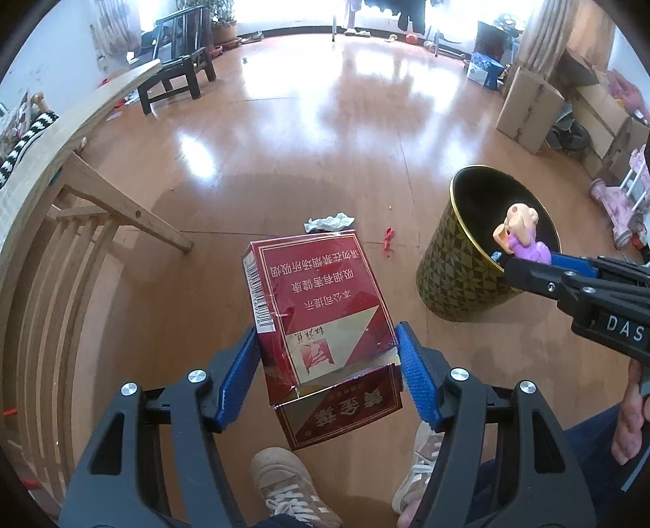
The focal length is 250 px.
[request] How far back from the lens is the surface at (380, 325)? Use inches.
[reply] Maybe 4 in.
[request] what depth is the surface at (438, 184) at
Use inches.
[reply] Looks like 27 in.
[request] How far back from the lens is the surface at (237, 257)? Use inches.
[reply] Close to 22 in.
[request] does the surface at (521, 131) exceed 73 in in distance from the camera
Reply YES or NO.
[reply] NO
